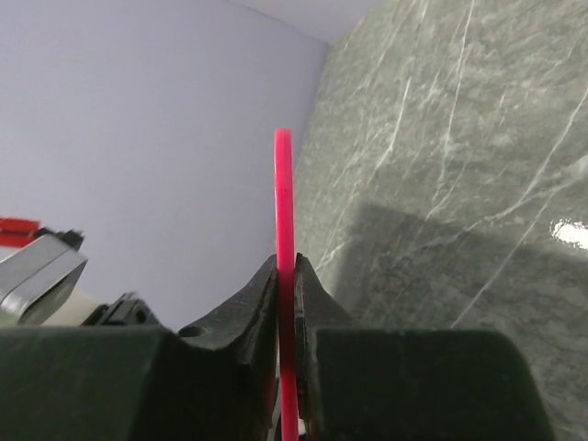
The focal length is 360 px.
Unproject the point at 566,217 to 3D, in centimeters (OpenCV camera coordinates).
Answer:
(17.6, -0.1, 23.7)

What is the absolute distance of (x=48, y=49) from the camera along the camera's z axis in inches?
30.21

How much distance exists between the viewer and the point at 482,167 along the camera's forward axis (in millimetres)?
318

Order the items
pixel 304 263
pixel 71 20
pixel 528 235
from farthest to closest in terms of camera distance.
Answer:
pixel 71 20
pixel 528 235
pixel 304 263

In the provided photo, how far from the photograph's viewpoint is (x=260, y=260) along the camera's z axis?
38.76 inches

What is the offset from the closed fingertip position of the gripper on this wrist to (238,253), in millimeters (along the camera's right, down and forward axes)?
(-163, 73, 818)

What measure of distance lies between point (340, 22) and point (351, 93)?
220 millimetres

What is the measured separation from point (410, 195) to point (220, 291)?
2.286 ft

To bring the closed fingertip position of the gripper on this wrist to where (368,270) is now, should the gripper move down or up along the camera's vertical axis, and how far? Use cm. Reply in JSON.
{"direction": "down", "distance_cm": 4.7}

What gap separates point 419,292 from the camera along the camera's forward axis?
0.359 m

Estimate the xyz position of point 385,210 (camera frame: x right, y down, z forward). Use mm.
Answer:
(106, -10, 457)

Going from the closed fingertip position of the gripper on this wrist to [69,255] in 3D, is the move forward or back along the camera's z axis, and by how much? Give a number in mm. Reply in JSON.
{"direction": "forward", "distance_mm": 31}

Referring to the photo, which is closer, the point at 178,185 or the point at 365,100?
the point at 365,100

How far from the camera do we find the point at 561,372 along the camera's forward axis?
0.217 metres

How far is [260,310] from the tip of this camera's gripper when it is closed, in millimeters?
60

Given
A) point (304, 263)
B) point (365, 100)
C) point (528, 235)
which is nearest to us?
point (304, 263)

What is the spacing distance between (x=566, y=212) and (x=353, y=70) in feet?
1.791

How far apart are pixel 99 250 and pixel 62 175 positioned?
7.56 inches

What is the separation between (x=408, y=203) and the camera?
41.3 cm

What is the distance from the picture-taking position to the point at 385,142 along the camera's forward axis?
50.0 cm

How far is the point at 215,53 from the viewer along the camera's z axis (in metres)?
0.863

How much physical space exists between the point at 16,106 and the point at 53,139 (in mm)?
93

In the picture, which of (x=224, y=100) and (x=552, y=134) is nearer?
(x=552, y=134)

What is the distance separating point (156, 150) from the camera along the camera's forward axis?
869mm

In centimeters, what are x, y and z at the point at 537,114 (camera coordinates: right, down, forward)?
(18.3, -8.1, 27.6)

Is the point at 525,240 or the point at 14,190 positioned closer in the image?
the point at 525,240

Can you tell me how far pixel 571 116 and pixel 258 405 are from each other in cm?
29.0
